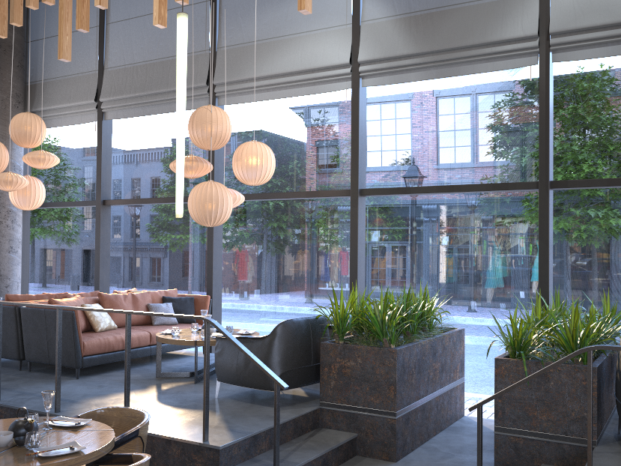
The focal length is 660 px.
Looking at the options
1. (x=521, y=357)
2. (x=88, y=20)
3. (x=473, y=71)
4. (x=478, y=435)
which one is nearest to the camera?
(x=478, y=435)

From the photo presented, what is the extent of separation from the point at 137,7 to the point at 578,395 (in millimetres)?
7749

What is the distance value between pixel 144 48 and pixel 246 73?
189 centimetres

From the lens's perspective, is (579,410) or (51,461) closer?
(51,461)

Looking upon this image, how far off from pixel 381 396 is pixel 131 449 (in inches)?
78.9

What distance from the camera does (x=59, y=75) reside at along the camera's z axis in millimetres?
10151

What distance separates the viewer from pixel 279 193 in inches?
320

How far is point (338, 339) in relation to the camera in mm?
5652

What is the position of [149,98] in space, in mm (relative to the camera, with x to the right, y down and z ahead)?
(-2222, -1855, 9163)

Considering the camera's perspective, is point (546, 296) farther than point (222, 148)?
No

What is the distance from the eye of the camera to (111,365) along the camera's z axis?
752 cm

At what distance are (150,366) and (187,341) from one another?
118 cm

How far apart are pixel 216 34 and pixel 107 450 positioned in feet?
20.4

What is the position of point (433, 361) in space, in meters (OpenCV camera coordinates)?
(1.12, 1.17, 6.05)

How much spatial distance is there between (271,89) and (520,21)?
9.92ft

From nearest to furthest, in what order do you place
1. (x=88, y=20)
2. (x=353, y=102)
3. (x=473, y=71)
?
(x=88, y=20) < (x=473, y=71) < (x=353, y=102)

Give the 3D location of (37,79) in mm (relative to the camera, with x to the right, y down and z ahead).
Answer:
(-4292, -2404, 10412)

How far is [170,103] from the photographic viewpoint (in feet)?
29.6

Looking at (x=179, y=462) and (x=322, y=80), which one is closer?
(x=179, y=462)

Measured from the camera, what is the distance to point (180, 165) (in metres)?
3.29

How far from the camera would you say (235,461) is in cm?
460

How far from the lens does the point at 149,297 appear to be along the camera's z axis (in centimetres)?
819

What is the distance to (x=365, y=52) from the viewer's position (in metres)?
7.51
